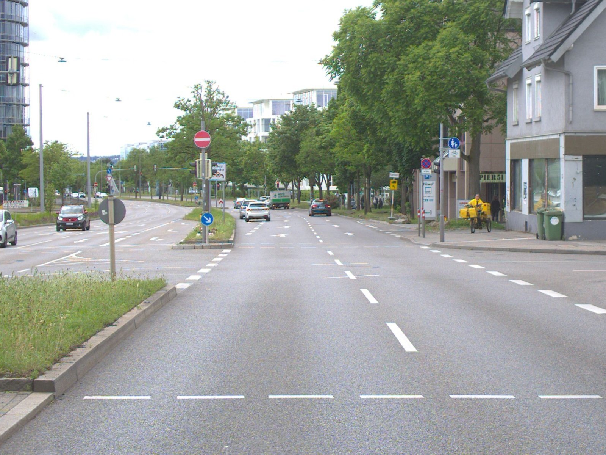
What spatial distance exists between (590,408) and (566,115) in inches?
1434

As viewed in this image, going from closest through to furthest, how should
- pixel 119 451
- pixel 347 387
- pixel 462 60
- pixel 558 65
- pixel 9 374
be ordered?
pixel 119 451
pixel 9 374
pixel 347 387
pixel 558 65
pixel 462 60

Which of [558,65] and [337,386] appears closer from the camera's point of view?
[337,386]

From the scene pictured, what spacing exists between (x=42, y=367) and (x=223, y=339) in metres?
4.17

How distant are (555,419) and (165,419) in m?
2.75

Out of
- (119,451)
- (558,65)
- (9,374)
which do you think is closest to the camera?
(119,451)

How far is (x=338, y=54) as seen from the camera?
208 feet

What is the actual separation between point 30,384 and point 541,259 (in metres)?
25.4

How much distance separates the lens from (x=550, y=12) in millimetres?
48119

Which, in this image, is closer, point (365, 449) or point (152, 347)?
point (365, 449)

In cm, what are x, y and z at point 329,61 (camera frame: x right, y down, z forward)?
(131, -804, 6336)

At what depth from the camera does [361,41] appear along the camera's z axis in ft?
204

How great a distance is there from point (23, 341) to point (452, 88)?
159ft

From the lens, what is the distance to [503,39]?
59.7m

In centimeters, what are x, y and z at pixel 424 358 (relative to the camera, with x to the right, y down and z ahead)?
(119, 126, 1263)

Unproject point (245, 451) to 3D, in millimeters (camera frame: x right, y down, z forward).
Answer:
(-350, 1371, 7999)

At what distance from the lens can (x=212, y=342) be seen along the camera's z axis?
13853 mm

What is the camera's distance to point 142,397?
1021 centimetres

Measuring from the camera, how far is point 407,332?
15.1 metres

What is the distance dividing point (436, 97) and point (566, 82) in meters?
13.5

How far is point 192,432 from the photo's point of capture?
8.60 metres

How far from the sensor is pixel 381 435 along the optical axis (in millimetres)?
8568
